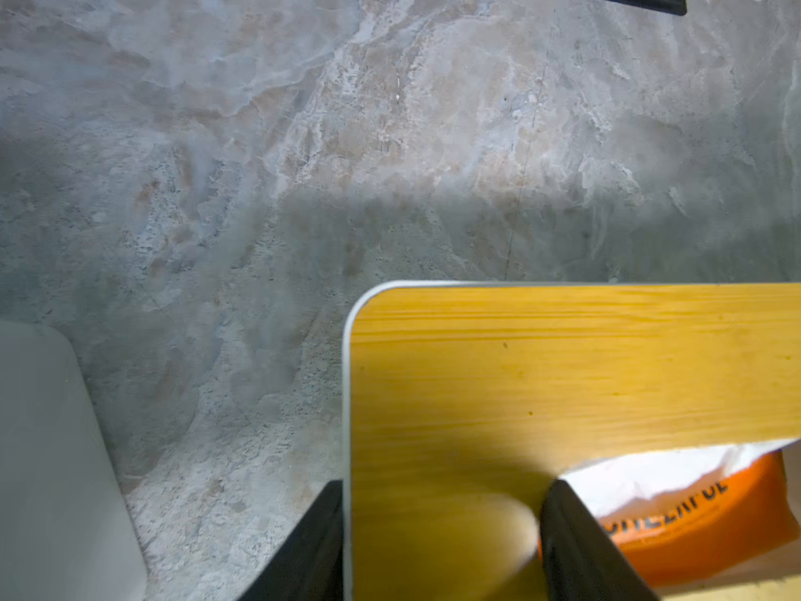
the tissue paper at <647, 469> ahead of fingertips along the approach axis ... 0.3in
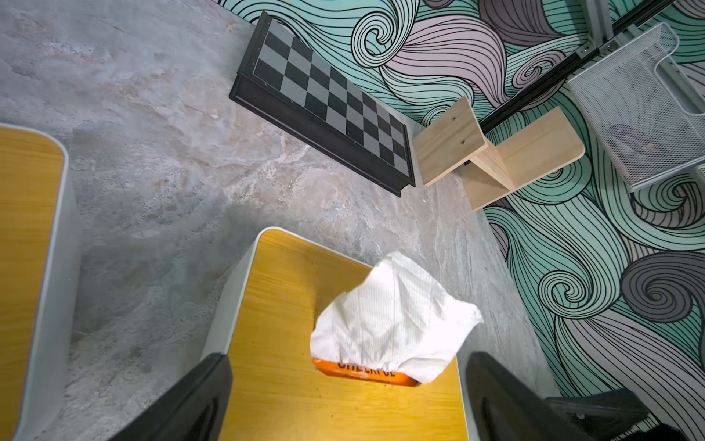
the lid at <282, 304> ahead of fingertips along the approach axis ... 2.2in
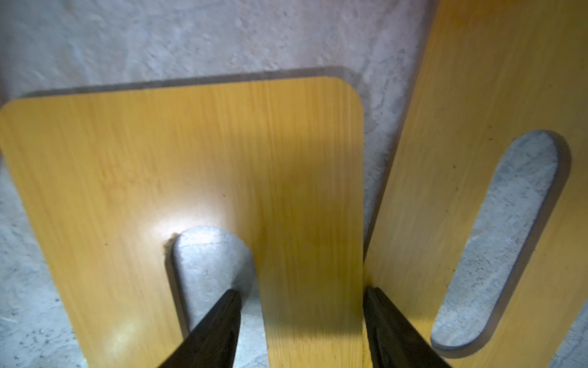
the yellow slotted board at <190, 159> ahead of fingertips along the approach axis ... 0.4in
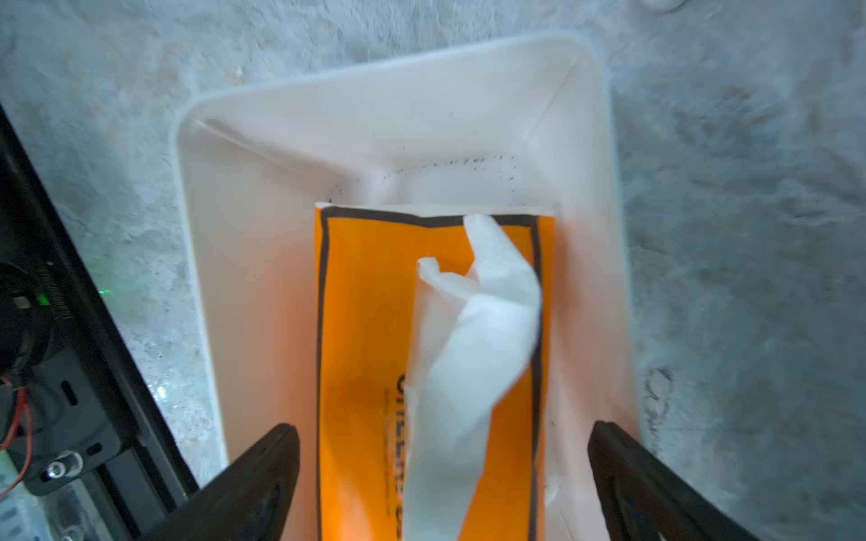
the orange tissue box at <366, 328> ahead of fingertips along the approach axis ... 0.8in
